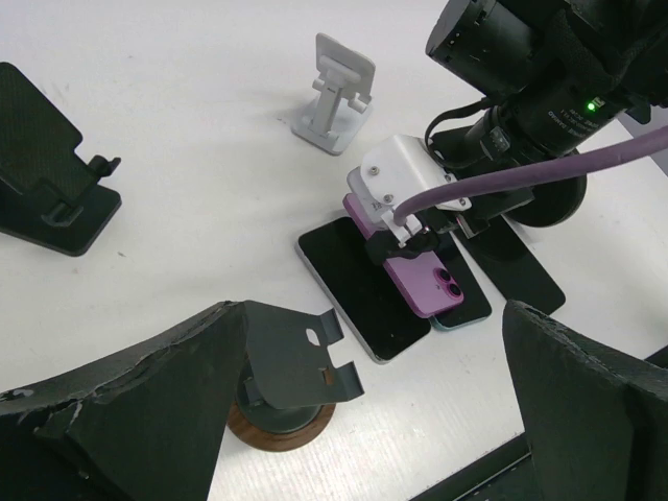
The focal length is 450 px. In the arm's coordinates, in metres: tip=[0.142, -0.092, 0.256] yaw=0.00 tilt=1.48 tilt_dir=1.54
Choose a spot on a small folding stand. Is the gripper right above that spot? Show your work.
Small folding stand: pixel (19, 187)
Spot straight below the gripper: (268, 452)
Gap right in the picture ≈ -0.201 m
Gap up in the picture ≈ 0.141 m
Picture right, in the arm's axes = (cos(yaw), sin(yaw)) = (cos(0.00), sin(0.00)) = (1.000, 0.000)
Picture up, in the arm's axes = (-sin(yaw), cos(yaw)) = (0.000, 1.000)
Move = gap right * picture right + gap up * picture up = -0.201 * (1.000, 0.000) + 0.141 * (0.000, 1.000) = (-0.201, 0.141) m
Goal = tip + move = (0.142, -0.092) + (-0.201, 0.141) = (-0.059, 0.049) m
Length of the move = sqrt((-0.201)^2 + 0.141^2) = 0.246 m
Lined up (within 0.02 m)? 0.246 >= 0.02, so no
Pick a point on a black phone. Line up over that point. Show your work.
Black phone: pixel (514, 270)
Spot straight below the gripper: (268, 452)
Gap right in the picture ≈ 0.245 m
Gap up in the picture ≈ 0.208 m
Picture right, in the arm's axes = (cos(yaw), sin(yaw)) = (cos(0.00), sin(0.00)) = (1.000, 0.000)
Picture up, in the arm's axes = (-sin(yaw), cos(yaw)) = (0.000, 1.000)
Move = gap right * picture right + gap up * picture up = 0.245 * (1.000, 0.000) + 0.208 * (0.000, 1.000) = (0.245, 0.208) m
Goal = tip + move = (0.142, -0.092) + (0.245, 0.208) = (0.387, 0.116) m
Length of the move = sqrt(0.245^2 + 0.208^2) = 0.321 m
Lined up before moving (within 0.02 m)? 0.321 >= 0.02, so no
